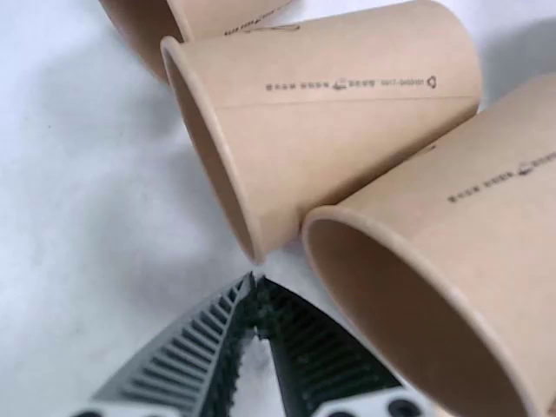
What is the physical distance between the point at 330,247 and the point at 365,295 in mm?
25

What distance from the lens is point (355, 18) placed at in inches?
4.93

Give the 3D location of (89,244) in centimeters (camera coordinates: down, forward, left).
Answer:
(1.6, 18.0, 8.6)

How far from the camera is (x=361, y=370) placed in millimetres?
88

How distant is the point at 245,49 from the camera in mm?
110

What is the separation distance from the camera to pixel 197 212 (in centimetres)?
18.2

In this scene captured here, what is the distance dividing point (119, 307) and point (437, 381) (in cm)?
13.0

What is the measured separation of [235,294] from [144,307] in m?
0.070

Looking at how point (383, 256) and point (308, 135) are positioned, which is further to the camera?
point (383, 256)

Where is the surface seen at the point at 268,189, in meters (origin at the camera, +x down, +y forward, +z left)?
(-0.006, 0.108, 0.002)

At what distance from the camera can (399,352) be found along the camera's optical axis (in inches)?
5.42

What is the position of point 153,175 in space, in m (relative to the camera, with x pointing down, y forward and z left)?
(-0.017, 0.187, 0.059)

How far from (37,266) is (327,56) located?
156mm

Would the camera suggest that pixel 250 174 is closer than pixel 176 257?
Yes

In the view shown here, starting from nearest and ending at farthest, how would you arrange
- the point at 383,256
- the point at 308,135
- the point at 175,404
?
the point at 175,404
the point at 308,135
the point at 383,256

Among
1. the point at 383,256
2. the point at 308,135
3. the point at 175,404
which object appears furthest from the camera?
the point at 383,256

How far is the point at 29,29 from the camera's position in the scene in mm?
212

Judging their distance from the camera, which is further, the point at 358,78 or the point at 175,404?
the point at 358,78

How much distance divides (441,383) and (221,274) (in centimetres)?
9.5

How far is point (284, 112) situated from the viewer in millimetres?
106

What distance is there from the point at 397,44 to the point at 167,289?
13.1cm

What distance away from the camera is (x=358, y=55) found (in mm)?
116

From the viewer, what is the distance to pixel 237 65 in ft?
0.349
